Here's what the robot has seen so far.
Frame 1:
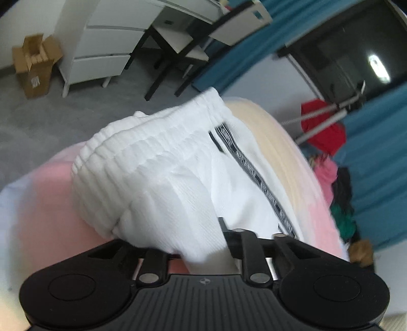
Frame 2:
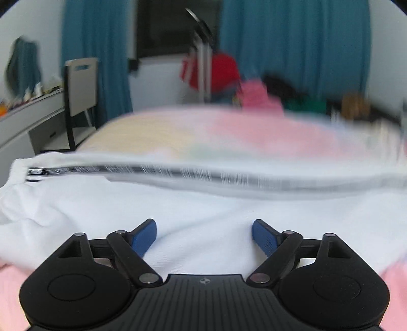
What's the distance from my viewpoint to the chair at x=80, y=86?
Measured from the camera, the chair at x=80, y=86 is 0.95 m away.
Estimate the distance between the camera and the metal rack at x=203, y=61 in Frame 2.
The z-distance from the camera to the metal rack at x=203, y=61 in Frame 2 is 0.99 m.
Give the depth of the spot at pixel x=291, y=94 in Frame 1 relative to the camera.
The z-distance from the camera to the spot at pixel x=291, y=94 in Frame 1 is 1.46 m.
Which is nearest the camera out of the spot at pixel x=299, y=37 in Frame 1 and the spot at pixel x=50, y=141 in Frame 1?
In the depth comparison of the spot at pixel x=299, y=37 in Frame 1 and the spot at pixel x=50, y=141 in Frame 1, the closer one is the spot at pixel x=50, y=141 in Frame 1.
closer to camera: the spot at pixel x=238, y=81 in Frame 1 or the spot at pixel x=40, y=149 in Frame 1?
For the spot at pixel x=238, y=81 in Frame 1 versus the spot at pixel x=40, y=149 in Frame 1, closer to the camera is the spot at pixel x=40, y=149 in Frame 1.
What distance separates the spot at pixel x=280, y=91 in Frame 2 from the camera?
The camera's distance to the spot at pixel x=280, y=91 in Frame 2 comes out to 1.25 m.
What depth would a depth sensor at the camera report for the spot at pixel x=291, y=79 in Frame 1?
The spot at pixel x=291, y=79 in Frame 1 has a depth from the camera of 1.40 m.
